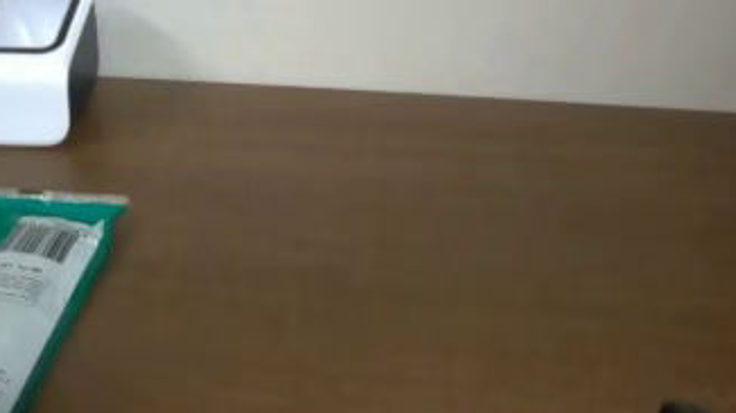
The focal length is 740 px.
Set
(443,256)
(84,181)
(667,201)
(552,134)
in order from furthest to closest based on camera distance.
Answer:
1. (552,134)
2. (667,201)
3. (84,181)
4. (443,256)

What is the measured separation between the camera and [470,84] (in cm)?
61.9

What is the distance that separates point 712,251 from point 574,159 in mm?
117

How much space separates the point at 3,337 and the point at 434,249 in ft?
0.777

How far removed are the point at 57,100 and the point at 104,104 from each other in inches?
3.32

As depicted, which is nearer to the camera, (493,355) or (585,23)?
(493,355)

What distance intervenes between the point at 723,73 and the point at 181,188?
0.435m

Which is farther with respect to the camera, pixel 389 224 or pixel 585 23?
pixel 585 23

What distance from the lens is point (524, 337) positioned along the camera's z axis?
377 millimetres

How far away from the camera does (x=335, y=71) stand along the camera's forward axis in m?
0.615

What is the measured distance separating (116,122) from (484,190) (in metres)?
0.277

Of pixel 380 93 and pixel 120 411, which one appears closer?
pixel 120 411

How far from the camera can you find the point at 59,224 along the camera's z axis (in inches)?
15.70

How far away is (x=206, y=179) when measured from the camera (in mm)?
479

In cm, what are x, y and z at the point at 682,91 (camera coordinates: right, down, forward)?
(25.0, -9.4, 62.0)

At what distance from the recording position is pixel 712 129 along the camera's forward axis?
1.965 ft

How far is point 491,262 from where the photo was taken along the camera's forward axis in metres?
0.429

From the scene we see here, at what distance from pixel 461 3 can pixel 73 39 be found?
0.979 feet

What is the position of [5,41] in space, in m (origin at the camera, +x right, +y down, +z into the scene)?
(-0.261, -0.119, 0.494)

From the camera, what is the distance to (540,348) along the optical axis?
372 millimetres

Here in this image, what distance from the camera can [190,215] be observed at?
1.455ft

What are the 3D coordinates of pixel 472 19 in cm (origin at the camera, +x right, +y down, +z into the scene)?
(8.1, -14.9, 58.9)

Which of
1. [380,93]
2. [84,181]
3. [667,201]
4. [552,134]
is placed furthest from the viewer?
[380,93]
